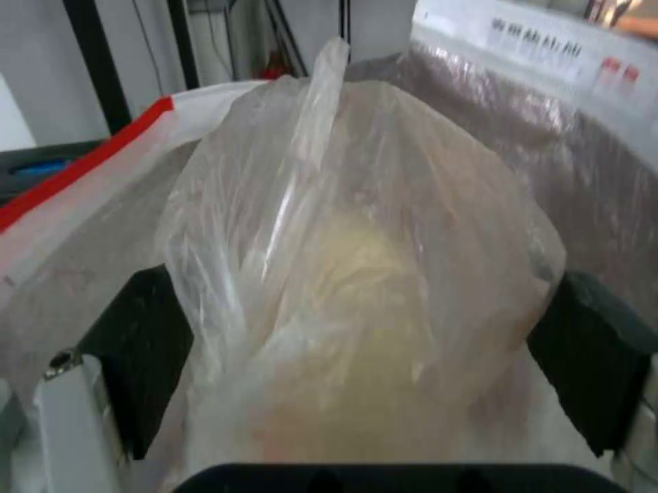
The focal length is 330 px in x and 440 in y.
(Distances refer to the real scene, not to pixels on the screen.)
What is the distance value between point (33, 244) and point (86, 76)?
2.725 ft

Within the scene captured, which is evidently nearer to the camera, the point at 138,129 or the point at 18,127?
the point at 138,129

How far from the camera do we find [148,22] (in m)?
1.145

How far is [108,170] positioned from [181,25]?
1196mm

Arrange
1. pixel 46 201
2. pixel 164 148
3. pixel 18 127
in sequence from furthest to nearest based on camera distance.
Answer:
pixel 18 127 → pixel 164 148 → pixel 46 201

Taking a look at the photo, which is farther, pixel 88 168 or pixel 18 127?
pixel 18 127

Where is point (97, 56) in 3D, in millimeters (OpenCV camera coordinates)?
(-497, -311, 707)

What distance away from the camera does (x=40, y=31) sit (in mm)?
698

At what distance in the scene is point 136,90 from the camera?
1.067 m

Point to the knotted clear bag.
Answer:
[363,274]

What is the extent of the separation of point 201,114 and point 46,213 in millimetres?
111

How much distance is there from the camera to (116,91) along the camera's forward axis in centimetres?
75.8

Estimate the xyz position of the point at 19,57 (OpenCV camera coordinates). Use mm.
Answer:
(-612, -286, 654)

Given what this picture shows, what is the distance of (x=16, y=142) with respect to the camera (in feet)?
2.168

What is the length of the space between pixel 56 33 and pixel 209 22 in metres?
1.012

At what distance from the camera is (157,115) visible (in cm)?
24.8

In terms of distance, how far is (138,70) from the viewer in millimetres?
1085

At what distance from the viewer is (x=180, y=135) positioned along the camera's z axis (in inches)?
10.11
